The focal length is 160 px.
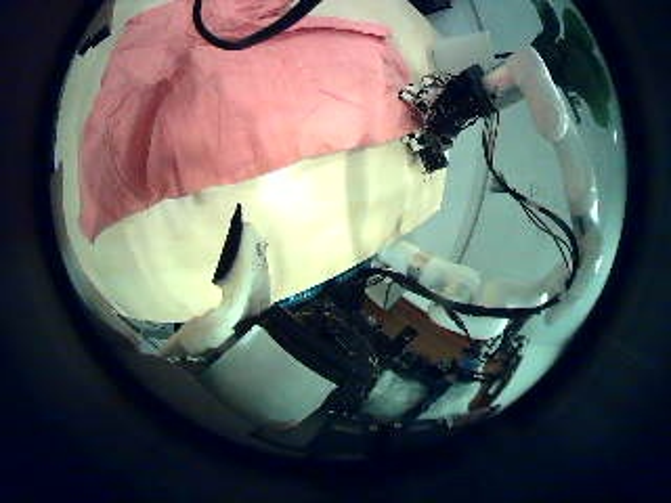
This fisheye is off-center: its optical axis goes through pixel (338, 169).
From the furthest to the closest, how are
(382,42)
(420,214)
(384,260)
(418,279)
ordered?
(420,214), (384,260), (418,279), (382,42)

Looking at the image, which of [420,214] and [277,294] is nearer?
[277,294]

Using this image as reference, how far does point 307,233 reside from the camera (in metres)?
0.261

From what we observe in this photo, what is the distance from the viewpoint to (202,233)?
161mm

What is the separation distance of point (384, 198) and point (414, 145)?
0.152m

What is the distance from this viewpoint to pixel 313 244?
27.4 cm

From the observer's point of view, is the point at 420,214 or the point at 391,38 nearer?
the point at 391,38

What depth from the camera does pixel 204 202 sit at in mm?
161

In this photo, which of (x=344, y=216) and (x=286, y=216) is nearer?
(x=286, y=216)

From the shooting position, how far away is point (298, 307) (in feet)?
1.124

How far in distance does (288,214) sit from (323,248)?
0.365ft

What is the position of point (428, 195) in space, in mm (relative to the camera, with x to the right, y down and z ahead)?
(339, 98, 540)

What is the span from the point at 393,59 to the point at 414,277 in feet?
1.850

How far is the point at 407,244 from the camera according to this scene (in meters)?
0.445

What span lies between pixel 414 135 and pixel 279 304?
0.544 metres

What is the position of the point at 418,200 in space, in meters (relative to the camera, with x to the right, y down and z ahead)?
(0.268, 0.101, 0.490)

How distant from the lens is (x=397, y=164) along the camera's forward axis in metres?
0.378

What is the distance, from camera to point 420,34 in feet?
1.205

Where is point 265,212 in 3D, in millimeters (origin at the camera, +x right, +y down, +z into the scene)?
(-105, 62, 213)

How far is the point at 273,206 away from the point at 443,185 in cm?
70.4

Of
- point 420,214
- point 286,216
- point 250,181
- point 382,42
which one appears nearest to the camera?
point 250,181

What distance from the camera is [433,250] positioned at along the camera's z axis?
1134 millimetres

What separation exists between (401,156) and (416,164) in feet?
0.293
